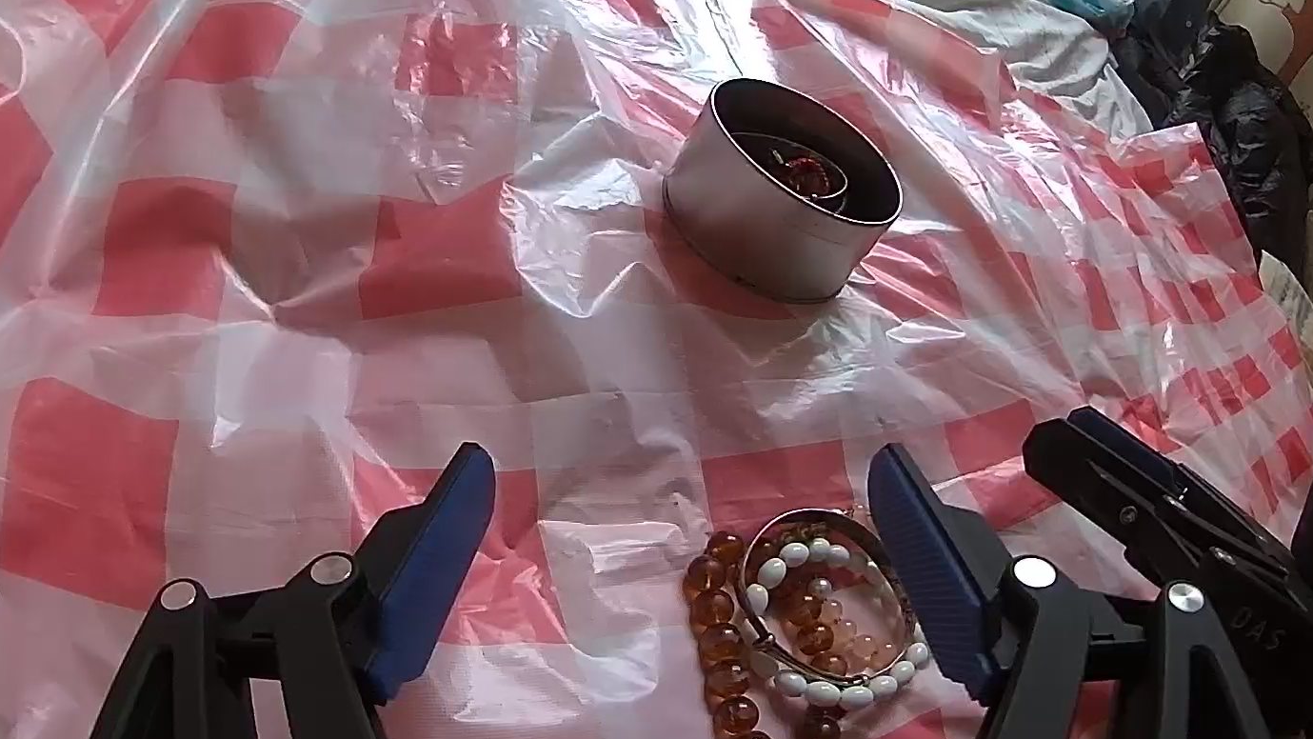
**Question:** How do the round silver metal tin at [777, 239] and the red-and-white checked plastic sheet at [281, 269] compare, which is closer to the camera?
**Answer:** Looks like the red-and-white checked plastic sheet.

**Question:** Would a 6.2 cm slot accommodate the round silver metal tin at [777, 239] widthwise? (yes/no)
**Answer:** No.

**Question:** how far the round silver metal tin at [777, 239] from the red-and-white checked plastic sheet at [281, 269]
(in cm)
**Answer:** Around 18 cm.

